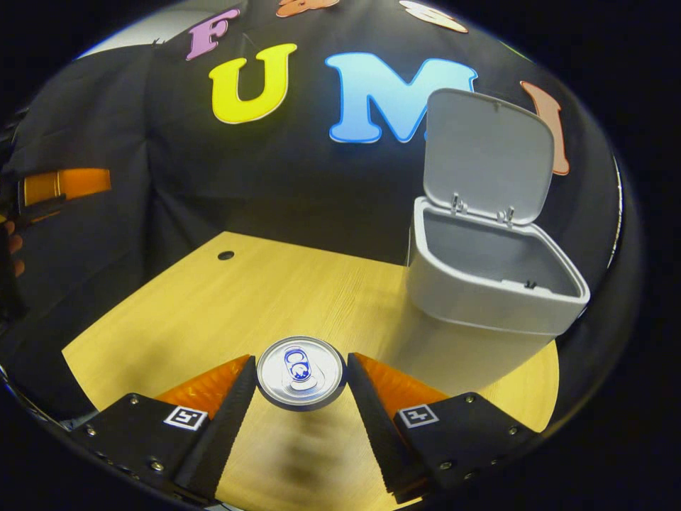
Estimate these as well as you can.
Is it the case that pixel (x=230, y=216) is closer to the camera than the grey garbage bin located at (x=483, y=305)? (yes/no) no
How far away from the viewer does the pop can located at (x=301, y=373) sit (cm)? It's roughly 10.9 centimetres from the lens.
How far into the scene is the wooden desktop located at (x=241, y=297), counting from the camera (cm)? The depth is 47.6 centimetres.
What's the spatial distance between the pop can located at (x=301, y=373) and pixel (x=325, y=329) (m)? Around 0.319 metres, point to point.
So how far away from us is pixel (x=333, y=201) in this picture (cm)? 56.2 centimetres or so.
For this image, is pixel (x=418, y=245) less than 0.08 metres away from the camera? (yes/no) no
